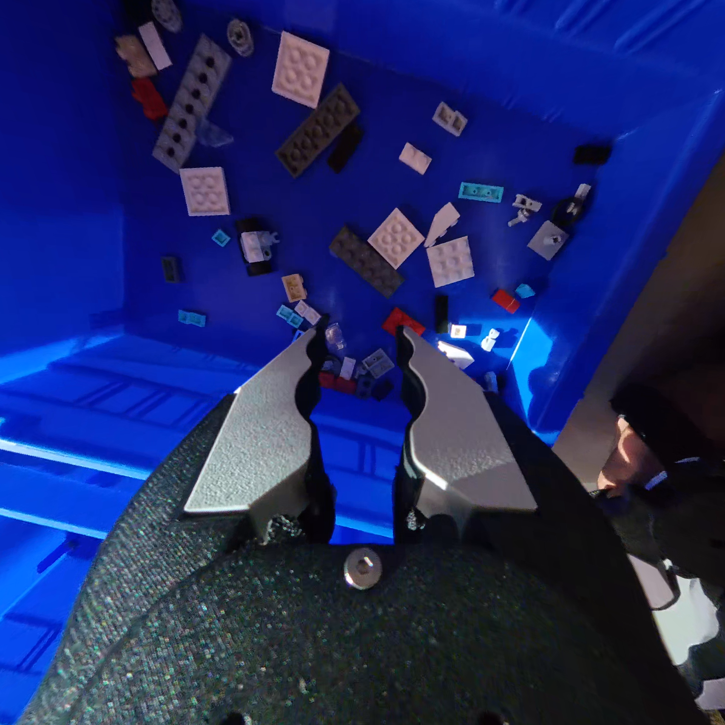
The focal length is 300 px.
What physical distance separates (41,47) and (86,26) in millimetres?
27

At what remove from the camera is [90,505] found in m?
0.145

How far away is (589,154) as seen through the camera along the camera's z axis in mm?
160

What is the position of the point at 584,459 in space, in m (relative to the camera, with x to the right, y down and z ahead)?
(0.172, 0.075, 0.235)

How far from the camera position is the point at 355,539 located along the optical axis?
0.175 metres

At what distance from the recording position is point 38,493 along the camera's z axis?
14.2cm

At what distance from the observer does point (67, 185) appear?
15.1 centimetres

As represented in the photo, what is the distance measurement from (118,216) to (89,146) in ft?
0.115

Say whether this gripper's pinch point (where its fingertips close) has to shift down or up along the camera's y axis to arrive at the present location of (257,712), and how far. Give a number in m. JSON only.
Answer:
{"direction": "down", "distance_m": 0.059}

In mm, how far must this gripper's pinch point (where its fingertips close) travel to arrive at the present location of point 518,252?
110

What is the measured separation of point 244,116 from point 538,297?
0.651ft

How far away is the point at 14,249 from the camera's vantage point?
0.139 metres

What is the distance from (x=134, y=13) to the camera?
5.83 inches

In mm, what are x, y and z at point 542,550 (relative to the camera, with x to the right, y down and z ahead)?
(33, 35, 56)

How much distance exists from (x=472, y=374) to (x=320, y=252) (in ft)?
0.424

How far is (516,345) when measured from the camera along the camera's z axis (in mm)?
202

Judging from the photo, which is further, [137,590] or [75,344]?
[75,344]

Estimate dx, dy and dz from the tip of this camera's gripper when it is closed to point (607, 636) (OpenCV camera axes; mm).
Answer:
(37, 58, -106)

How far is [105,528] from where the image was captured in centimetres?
13.6

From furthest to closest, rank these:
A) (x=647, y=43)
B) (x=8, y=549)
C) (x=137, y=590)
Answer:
1. (x=8, y=549)
2. (x=647, y=43)
3. (x=137, y=590)

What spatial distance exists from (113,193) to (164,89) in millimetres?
63

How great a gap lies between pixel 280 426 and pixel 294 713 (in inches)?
2.11

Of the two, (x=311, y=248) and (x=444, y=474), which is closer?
(x=444, y=474)

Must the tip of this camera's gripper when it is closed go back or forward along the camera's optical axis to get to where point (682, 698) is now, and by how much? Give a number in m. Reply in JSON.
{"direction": "back", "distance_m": 0.111}

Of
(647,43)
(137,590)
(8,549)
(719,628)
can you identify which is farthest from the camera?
(8,549)

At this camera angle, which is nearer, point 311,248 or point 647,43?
point 647,43

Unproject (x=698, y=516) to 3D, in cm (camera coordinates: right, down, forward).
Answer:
(13.7, 6.3, 12.4)
